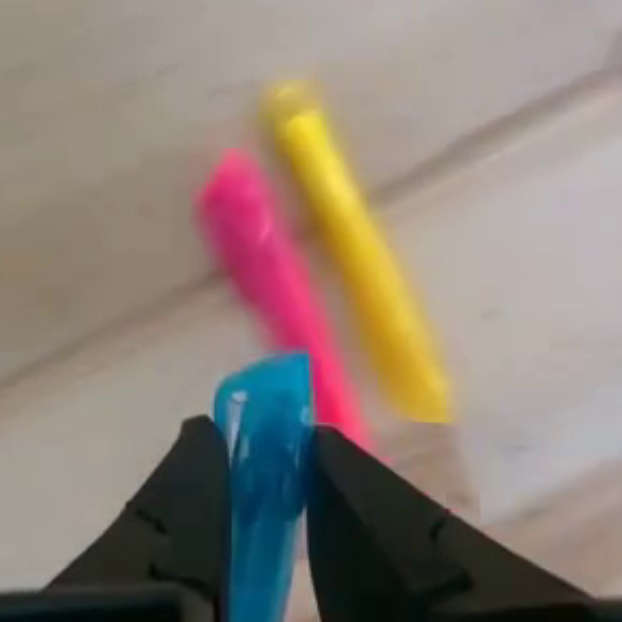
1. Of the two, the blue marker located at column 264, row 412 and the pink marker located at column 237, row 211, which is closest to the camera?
The blue marker
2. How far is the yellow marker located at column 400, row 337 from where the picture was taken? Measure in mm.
~164 millimetres
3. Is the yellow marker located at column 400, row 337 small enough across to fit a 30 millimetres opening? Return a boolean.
True
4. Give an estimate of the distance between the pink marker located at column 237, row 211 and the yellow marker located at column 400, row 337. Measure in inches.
~2.0 inches
